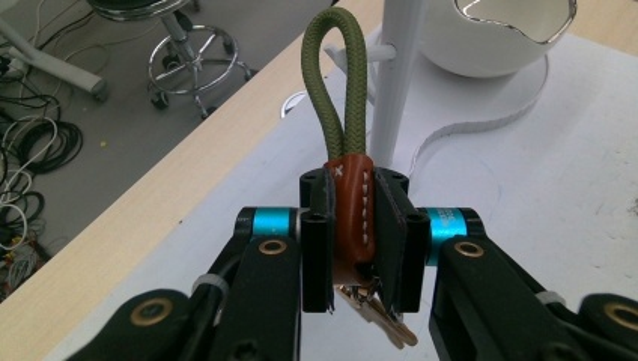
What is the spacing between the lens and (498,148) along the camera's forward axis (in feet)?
0.950

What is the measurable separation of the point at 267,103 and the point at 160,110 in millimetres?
993

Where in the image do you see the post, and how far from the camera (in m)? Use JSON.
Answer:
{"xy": [387, 68], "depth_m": 0.182}

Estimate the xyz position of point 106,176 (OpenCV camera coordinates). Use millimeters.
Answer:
(-713, -13, 1086)

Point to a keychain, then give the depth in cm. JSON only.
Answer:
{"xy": [354, 211], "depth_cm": 9.8}

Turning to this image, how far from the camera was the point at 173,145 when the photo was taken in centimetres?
111.6

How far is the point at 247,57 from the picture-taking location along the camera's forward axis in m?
1.251

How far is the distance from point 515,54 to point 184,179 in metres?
0.313

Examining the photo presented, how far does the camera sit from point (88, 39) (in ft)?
4.644

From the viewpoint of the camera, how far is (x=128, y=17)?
0.793 meters

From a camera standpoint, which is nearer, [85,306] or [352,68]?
[352,68]

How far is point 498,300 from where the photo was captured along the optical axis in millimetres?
57

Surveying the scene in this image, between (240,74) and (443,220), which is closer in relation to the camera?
(443,220)

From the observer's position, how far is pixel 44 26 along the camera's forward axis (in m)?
1.480

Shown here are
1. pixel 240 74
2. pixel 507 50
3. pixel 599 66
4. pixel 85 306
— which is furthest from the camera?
pixel 240 74

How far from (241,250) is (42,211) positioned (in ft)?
4.299

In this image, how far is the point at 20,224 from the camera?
102.8 cm

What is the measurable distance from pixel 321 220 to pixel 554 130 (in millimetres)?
304

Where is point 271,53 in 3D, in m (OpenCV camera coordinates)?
(-0.183, -0.488, 1.249)
